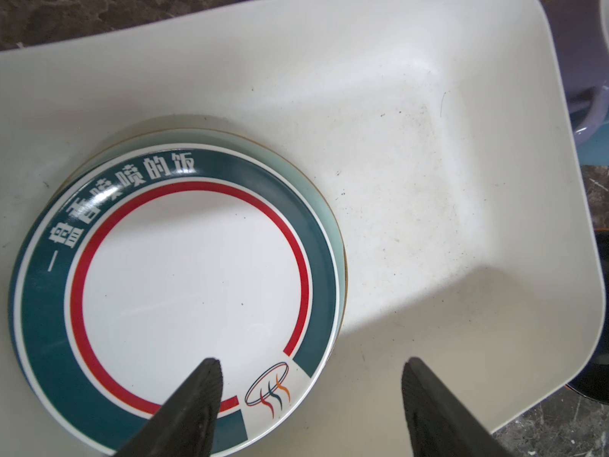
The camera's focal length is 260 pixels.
- Say the depth of pixel (312, 351).
A) 27.1cm
B) 17.3cm
- B
- Tell me the distance from the viewpoint to pixel (213, 160).
A) 15.8cm
B) 8.9cm
- A
- Pixel (230, 196) and pixel (184, 314): distance?
A) 18.8cm
B) 12.1cm
C) 7.8cm
- C
- I need to know: is pixel (184, 314) over 10cm from the camera?
A) No
B) Yes
- B
- how far away is pixel (24, 401) from pixel (213, 160)
A) 8.3cm
B) 23.4cm
C) 11.7cm
D) 16.5cm
- D
- Can you tell how far pixel (230, 196) is from the camera?
A) 16.8cm
B) 32.4cm
- A
